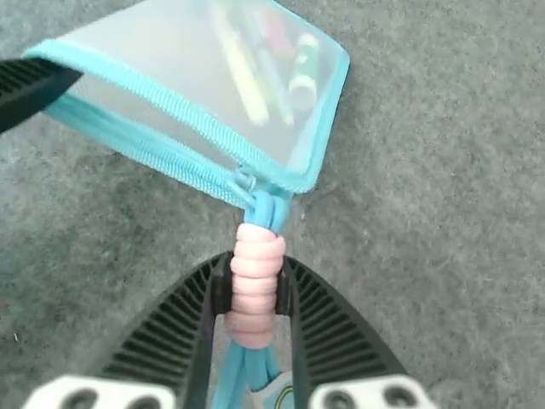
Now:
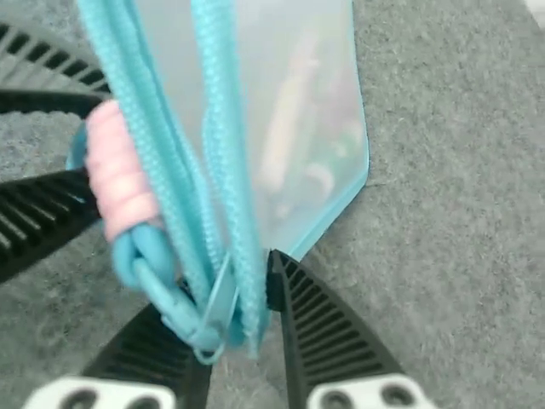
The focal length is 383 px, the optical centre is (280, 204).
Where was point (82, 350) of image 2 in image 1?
[151, 292]
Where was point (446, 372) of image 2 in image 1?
[441, 250]
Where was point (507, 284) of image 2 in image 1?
[480, 167]
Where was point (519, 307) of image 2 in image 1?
[497, 183]
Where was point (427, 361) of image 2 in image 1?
[422, 245]
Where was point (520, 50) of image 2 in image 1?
out of view
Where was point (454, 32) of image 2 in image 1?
out of view
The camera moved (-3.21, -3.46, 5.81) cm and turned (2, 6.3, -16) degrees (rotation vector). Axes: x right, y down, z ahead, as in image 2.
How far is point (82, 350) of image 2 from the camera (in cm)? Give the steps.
In image 1: (151, 292)
Lens distortion: small
Corrected for the turn = (151, 292) rotated by (-2, -6.3, 16) degrees = (79, 263)
Parallax in y = 263 − 350 = -87 px
Pixels from centre = 263 − 204 = 59 px
Depth = (focal length × move down − pixels from centre × move ahead) ÷ parallax = (383 × (-3.46) − 59 × 5.81) ÷ (-87) = (-1325.18 − 342.79) ÷ (-87) = -1667.97 ÷ (-87) = 19.2 cm
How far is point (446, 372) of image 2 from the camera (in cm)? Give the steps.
In image 1: (441, 250)
Lens distortion: small
Corrected for the turn = (441, 250) rotated by (-2, -6.3, 16) degrees = (375, 297)
Parallax in y = 297 − 372 = -75 px
Pixels from centre = 297 − 204 = 93 px
Depth = (focal length × move down − pixels from centre × move ahead) ÷ parallax = (383 × (-3.46) − 93 × 5.81) ÷ (-75) = (-1325.18 − 540.33) ÷ (-75) = -1865.51 ÷ (-75) = 24.9 cm
